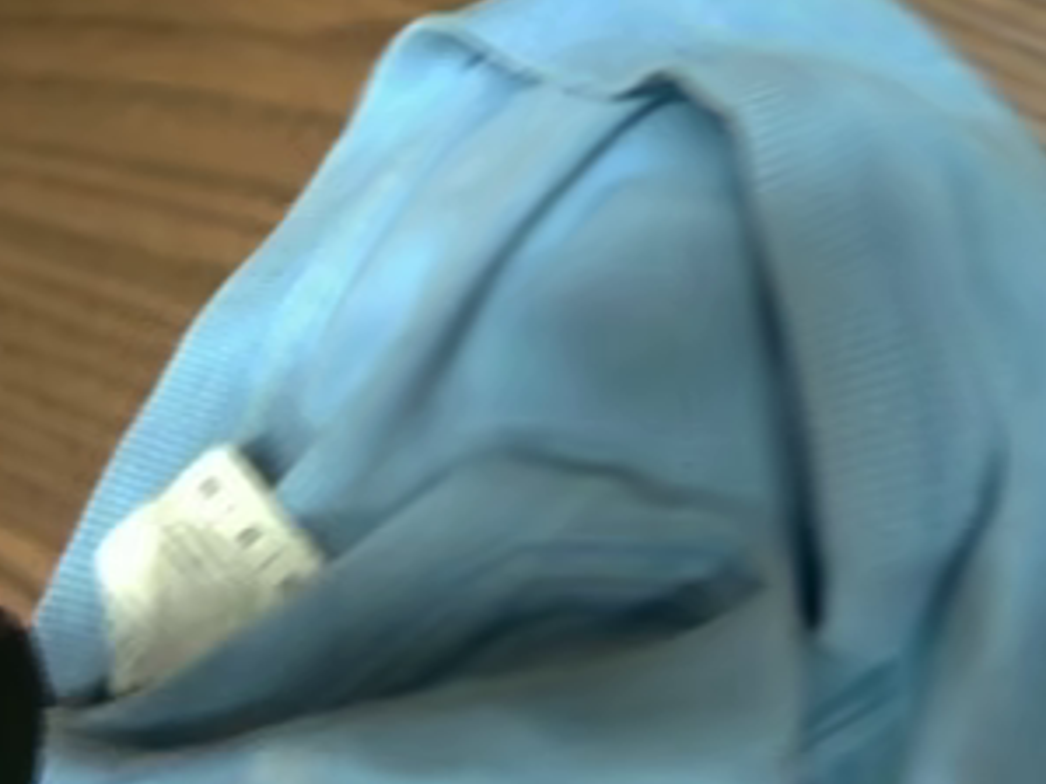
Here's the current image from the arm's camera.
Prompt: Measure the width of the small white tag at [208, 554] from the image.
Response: 2.8 centimeters

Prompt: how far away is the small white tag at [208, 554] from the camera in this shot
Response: 15.9 centimeters

